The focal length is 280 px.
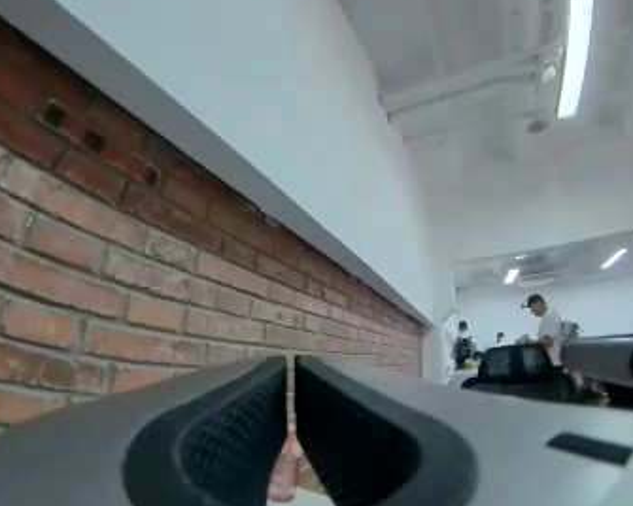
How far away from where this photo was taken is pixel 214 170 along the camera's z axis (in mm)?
522

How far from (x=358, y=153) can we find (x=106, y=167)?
0.947 metres

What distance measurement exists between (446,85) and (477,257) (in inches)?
74.44

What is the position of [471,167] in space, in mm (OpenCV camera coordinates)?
(1838, -960, 3065)

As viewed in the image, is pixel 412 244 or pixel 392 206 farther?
pixel 412 244

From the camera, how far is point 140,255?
0.423 meters

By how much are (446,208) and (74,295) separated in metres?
3.465

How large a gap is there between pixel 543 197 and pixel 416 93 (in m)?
2.172

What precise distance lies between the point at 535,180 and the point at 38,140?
13.044 feet

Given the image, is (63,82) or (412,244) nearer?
(63,82)

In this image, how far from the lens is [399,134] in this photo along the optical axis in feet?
7.980

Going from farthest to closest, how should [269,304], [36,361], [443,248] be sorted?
[443,248] > [269,304] > [36,361]

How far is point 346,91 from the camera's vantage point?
1.137 metres

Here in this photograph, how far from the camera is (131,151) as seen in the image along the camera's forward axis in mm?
411

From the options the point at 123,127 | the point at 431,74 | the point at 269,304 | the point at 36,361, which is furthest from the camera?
the point at 431,74

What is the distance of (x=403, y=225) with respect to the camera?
1762 millimetres

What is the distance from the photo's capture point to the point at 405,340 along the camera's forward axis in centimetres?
211.1

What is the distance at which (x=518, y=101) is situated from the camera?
6.922 feet

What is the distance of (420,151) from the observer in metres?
2.825

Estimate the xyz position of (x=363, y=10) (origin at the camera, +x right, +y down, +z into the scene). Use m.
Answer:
(0.358, -1.589, 1.481)

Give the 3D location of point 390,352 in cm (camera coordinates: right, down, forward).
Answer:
(44.8, 60.4, 170.3)

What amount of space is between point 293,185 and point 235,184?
13.4 cm

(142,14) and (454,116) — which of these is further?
(454,116)
